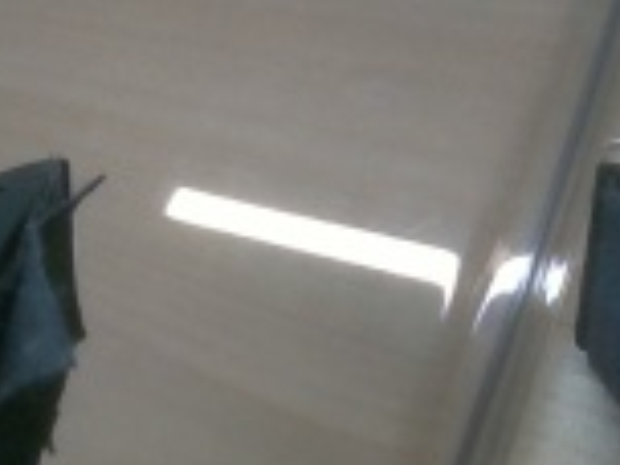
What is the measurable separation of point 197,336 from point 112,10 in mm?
74

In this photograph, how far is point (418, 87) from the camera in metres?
0.144

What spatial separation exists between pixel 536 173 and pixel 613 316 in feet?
0.136

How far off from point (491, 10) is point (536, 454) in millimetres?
69

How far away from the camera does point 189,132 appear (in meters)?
0.156

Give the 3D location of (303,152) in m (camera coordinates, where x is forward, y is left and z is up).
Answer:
(0.146, 0.001, 0.013)

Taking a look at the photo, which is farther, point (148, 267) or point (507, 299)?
point (148, 267)

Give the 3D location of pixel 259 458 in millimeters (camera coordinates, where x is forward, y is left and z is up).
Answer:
(131, 8, -32)

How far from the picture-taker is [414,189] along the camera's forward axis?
137 mm

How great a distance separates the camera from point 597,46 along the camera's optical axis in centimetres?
13.5

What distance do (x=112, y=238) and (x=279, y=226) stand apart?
0.105 feet

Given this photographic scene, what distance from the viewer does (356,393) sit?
0.129 m

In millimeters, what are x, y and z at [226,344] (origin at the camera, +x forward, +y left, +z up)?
(139, 13, -17)

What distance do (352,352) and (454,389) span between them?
16 mm

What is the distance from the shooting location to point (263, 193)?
0.480ft

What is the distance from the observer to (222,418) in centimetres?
13.5

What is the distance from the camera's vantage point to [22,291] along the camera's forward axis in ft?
0.262

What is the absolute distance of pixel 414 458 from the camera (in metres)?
0.123

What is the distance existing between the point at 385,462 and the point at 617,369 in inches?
1.59
